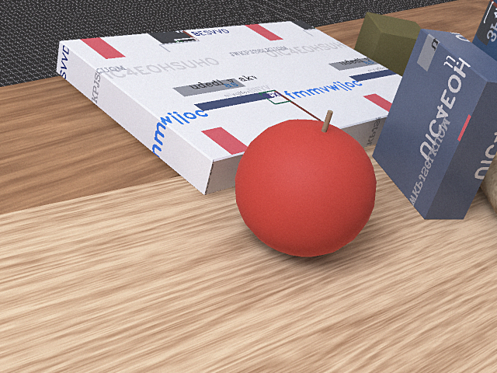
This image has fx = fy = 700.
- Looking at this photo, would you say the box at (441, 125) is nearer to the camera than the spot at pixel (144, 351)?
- no
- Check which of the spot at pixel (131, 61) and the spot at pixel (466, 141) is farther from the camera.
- I think the spot at pixel (131, 61).
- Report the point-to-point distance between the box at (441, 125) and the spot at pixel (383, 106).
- Best guess: 3.4 inches.
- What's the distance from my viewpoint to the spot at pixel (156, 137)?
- It's 14.9 inches away.
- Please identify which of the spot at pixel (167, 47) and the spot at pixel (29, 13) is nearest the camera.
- That's the spot at pixel (167, 47).
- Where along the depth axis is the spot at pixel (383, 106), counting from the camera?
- Its depth is about 18.3 inches.
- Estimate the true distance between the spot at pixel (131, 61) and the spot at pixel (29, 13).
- They're about 72.5 inches apart.
